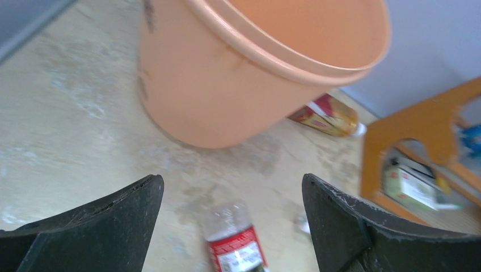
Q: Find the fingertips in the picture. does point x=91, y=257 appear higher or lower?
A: lower
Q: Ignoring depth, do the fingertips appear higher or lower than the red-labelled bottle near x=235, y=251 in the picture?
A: higher
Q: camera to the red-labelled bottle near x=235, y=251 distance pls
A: 0.286 m
